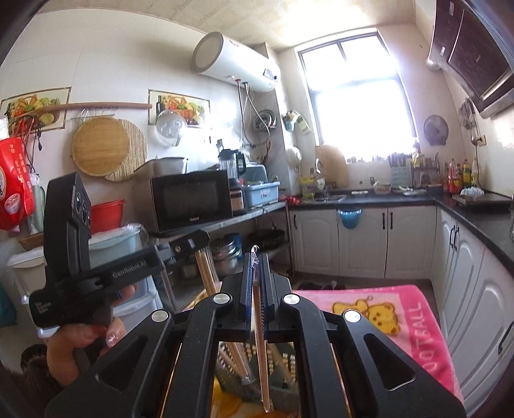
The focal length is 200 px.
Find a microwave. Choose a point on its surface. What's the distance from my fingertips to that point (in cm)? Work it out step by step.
Where the fingertips would meet: at (256, 266), depth ≈ 12.9 cm
Microwave: at (170, 202), depth ≈ 85.6 cm
Ahead = object depth - fingertip depth = 85.6 - 12.9 = 72.7 cm
Right of the fingertips ≈ -39.4 cm
Down from the fingertips ≈ -7.9 cm
Distance = √(ahead² + right² + down²) = √(72.7² + (-39.4)² + (-7.9)²) = 83.1 cm
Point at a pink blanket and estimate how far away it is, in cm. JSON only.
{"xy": [400, 311], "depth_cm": 39.4}
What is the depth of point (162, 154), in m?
1.186
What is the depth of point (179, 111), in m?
1.280
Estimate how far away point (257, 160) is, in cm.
197.4
